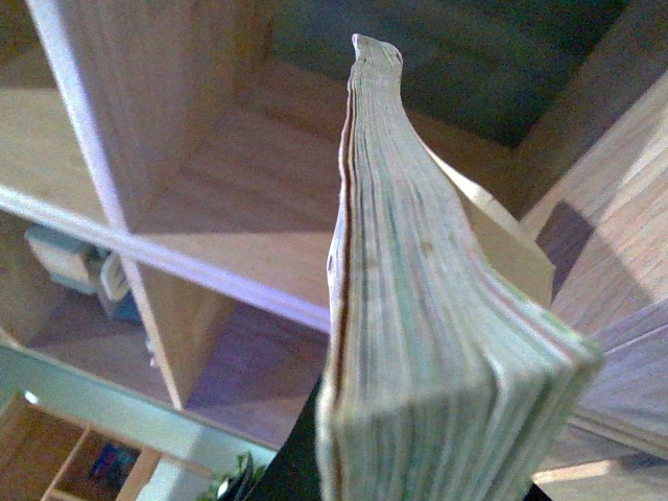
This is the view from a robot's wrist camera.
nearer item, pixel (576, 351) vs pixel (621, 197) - Pixel (576, 351).
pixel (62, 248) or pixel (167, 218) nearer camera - Pixel (167, 218).
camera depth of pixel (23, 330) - 81.3 centimetres.
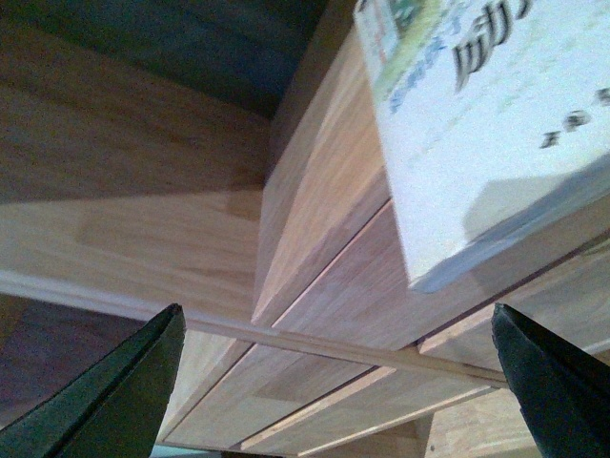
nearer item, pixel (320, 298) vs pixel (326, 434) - Pixel (320, 298).
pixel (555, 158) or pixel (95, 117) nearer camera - Pixel (555, 158).
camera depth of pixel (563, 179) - 8.9 centimetres.
